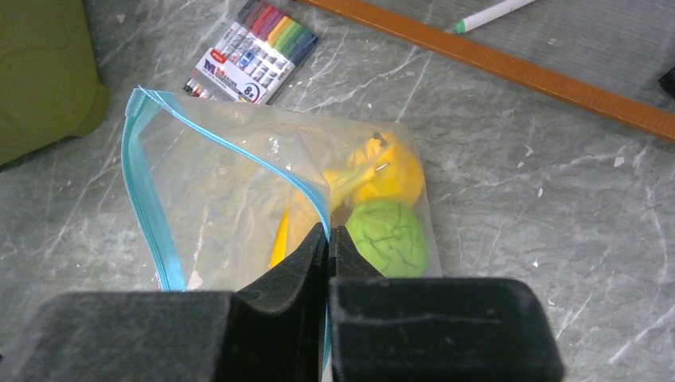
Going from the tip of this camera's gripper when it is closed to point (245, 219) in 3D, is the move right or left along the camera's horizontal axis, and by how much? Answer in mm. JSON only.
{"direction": "left", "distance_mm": 100}

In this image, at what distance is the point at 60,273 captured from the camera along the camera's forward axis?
0.404 m

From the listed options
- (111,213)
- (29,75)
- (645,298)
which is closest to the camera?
(645,298)

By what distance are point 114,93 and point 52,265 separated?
0.721 ft

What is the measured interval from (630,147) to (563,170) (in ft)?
0.205

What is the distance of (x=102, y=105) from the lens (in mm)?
416

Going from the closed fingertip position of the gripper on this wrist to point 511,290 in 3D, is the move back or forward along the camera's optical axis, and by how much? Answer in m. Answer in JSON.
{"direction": "back", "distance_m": 0.114}

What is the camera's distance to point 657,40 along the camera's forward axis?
0.324 m

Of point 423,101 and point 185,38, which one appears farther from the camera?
point 185,38

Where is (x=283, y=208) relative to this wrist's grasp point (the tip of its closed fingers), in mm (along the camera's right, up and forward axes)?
(-57, -2, 215)

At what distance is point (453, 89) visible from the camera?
354 mm

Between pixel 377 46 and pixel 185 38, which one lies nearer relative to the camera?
pixel 377 46

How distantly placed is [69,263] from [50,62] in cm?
22.5

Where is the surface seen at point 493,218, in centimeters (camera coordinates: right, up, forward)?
(14.3, -2.8, 32.9)

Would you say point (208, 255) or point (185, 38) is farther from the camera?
point (185, 38)

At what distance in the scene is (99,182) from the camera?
412 mm

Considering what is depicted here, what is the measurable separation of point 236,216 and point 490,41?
12.71 inches

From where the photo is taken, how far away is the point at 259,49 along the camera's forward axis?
385 millimetres

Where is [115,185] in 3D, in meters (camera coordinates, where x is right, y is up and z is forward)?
(-0.271, 0.005, 0.408)

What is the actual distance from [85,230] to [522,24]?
1.765ft

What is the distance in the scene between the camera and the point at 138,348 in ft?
0.104

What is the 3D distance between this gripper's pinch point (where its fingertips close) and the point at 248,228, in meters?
0.241

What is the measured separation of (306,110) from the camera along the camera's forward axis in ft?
1.241

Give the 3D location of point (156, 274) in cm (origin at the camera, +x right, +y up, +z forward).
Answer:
(-20.9, -9.5, 38.2)

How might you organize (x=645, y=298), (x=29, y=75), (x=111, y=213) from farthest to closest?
(x=111, y=213)
(x=29, y=75)
(x=645, y=298)

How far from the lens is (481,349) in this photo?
0.031 meters

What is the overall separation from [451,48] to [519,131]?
0.348 feet
